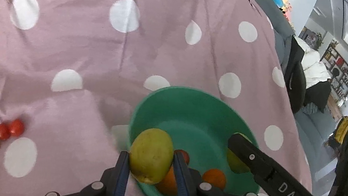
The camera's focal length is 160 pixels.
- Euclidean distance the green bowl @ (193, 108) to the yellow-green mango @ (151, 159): 188 mm.
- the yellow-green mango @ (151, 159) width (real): 33 mm.
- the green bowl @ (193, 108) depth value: 273 mm.
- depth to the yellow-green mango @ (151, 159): 105 mm.
